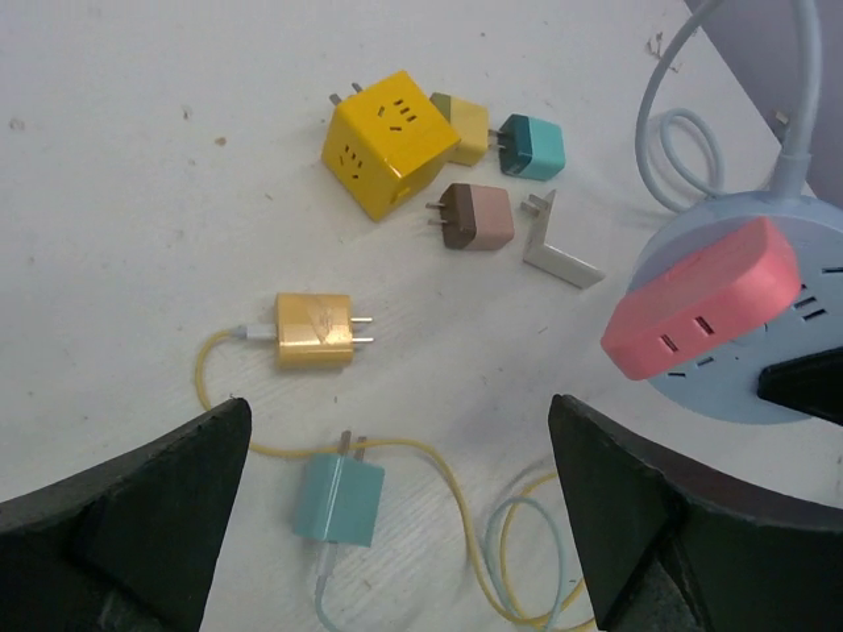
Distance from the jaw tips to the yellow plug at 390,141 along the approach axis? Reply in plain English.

Projected onto the approach axis, the distance from the fingertips to the yellow plug at 390,141 comes to 20.1 cm.

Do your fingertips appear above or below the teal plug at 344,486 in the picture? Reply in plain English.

In the picture, the fingertips are above the teal plug at 344,486.

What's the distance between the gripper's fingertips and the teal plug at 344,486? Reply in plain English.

The separation between the fingertips and the teal plug at 344,486 measures 13.8 cm.

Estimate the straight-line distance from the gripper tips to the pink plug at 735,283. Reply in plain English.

The gap between the jaw tips and the pink plug at 735,283 is about 10.5 cm.

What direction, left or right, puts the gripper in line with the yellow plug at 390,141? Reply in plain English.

The lateral correction needed for the yellow plug at 390,141 is to the left.

